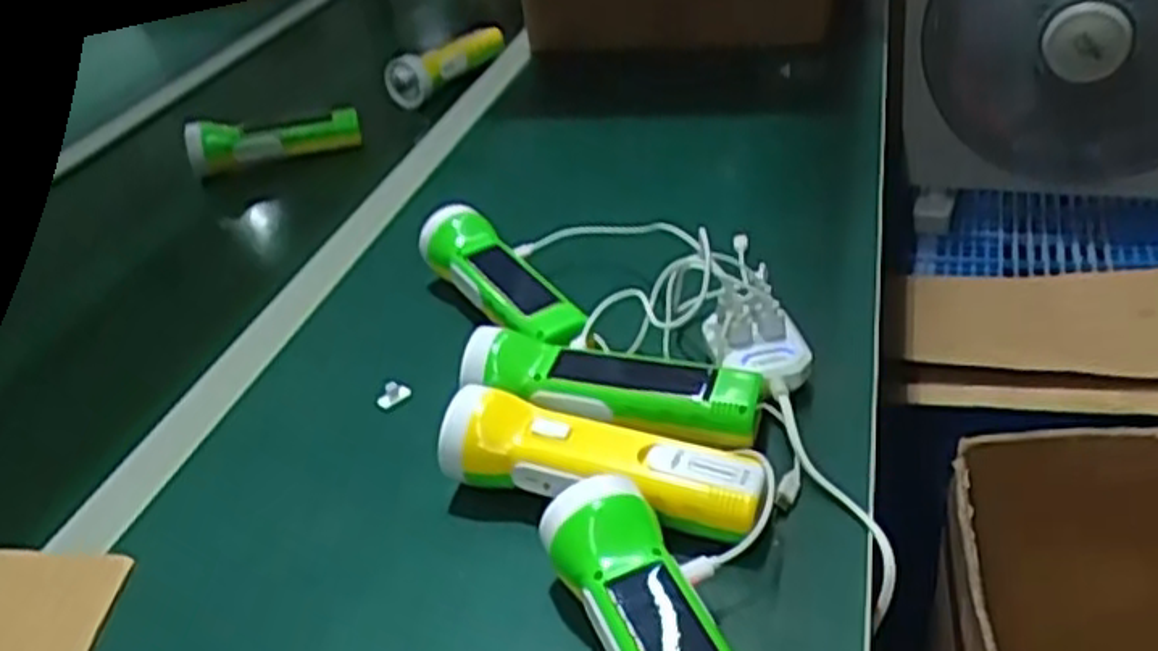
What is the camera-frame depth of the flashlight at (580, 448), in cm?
49.6
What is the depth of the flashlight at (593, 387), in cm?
54.3
